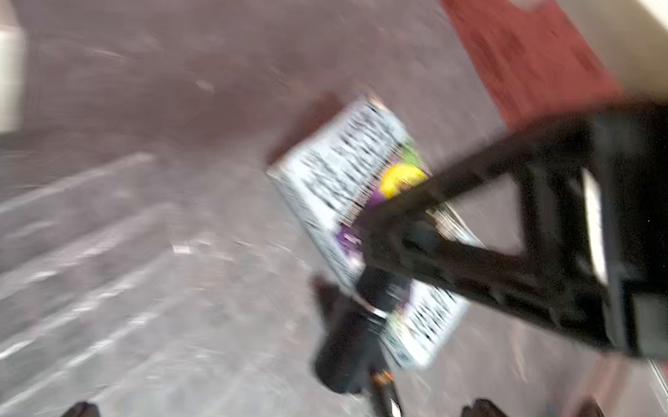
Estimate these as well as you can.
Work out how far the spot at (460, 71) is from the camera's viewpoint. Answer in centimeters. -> 60.7
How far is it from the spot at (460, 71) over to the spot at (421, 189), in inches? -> 20.2
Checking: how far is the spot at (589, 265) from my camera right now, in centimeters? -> 12.9
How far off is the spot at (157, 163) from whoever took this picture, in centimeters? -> 28.9
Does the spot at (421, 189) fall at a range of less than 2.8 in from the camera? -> no
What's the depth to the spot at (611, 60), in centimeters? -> 15.4
